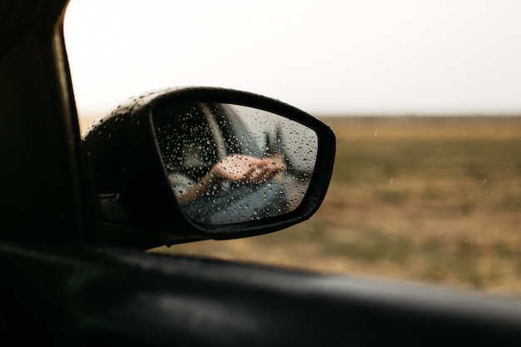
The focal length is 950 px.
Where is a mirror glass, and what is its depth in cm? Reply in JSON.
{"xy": [234, 161], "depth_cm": 99.1}
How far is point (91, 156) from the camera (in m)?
0.930
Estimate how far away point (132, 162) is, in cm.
86.5
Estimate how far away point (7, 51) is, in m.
0.883
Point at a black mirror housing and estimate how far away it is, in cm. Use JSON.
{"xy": [149, 167], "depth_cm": 86.0}
